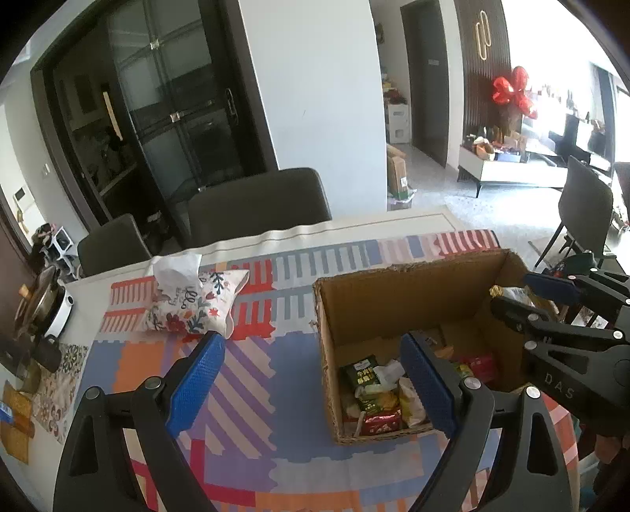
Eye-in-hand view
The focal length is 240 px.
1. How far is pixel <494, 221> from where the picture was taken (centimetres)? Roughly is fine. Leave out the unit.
152
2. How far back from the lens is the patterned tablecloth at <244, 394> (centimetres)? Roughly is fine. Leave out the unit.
30
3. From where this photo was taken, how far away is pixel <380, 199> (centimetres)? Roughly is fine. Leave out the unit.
138
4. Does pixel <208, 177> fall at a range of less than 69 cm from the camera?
no
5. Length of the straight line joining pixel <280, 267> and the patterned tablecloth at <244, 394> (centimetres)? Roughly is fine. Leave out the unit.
24
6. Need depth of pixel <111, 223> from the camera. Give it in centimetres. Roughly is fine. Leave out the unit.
61
